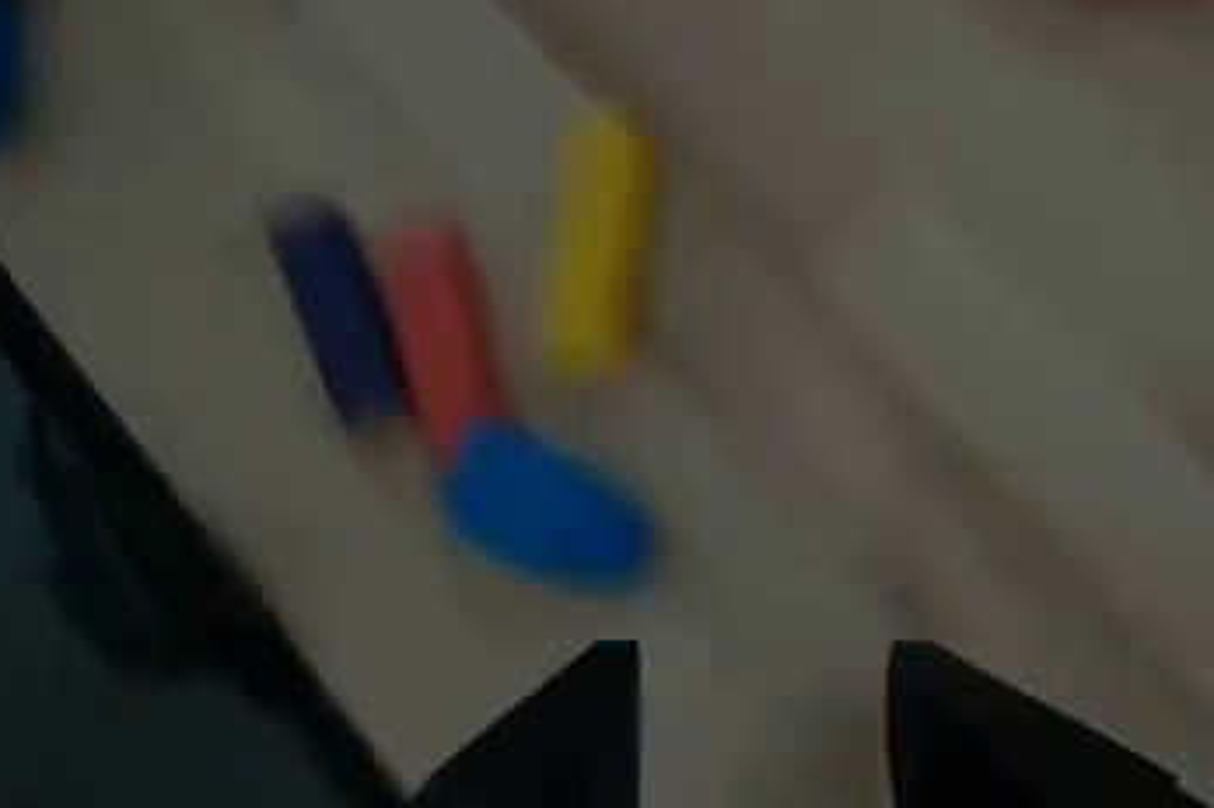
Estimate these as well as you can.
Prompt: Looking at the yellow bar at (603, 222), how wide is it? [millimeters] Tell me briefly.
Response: The true width of the yellow bar at (603, 222) is 29 mm.

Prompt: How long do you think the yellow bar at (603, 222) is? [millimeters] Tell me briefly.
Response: The span of the yellow bar at (603, 222) along its longest direction is 82 mm.

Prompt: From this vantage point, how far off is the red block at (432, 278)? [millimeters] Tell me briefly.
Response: The red block at (432, 278) lies at roughly 360 mm from the camera.

